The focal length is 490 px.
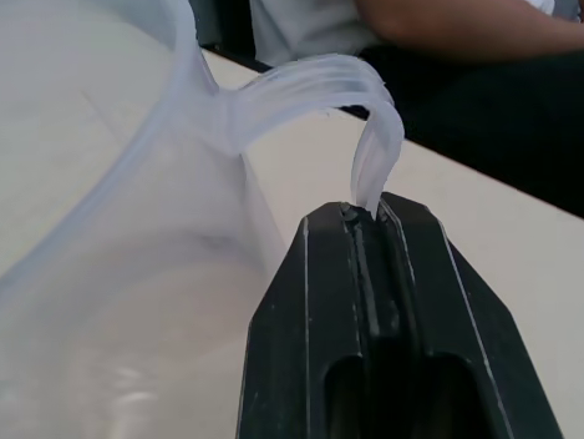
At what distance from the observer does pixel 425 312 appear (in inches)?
2.31

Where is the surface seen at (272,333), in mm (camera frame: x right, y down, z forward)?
(-2, 14, 59)

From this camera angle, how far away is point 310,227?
73 millimetres

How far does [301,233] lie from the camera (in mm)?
72

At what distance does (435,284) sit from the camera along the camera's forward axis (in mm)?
62

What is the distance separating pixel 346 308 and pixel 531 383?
0.92 inches

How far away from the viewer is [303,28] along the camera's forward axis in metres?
0.580

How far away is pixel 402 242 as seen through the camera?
6.7cm

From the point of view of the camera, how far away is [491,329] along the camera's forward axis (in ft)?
0.190

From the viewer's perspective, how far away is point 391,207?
7.6cm

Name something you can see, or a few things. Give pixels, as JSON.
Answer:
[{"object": "cup", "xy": [56, 190]}]

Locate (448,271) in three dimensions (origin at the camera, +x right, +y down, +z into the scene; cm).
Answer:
(2.1, 0.7, 6.4)
